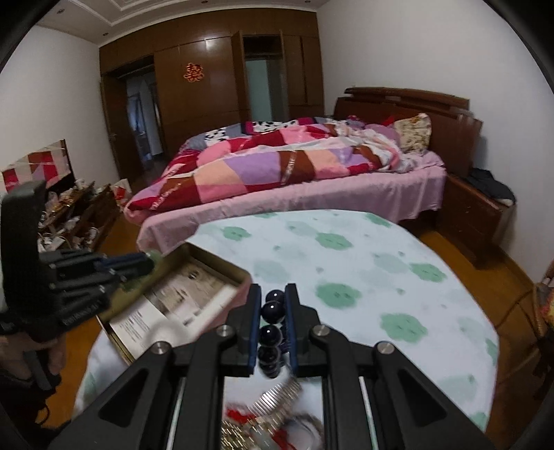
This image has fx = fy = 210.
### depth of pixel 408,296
Depth: 25.3 centimetres.

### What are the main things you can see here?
Bed, blanket, pillows, open box, beads, leaf-patterned cover, wooden cabinets, robot arm, gripper fingers.

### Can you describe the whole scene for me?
This is a bedroom with a bed covered in a colourful patterned blanket and a dark wooden headboard. In front of it is a surface with a pale leaf-patterned cover, holding an open box and some beaded jewellery. Black gripper fingers stick up at the bottom, and part of a black robotic arm is at the left.

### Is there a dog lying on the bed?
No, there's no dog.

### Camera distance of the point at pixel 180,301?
Looks like 28.9 centimetres.

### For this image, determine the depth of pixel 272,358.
10.4 centimetres or so.

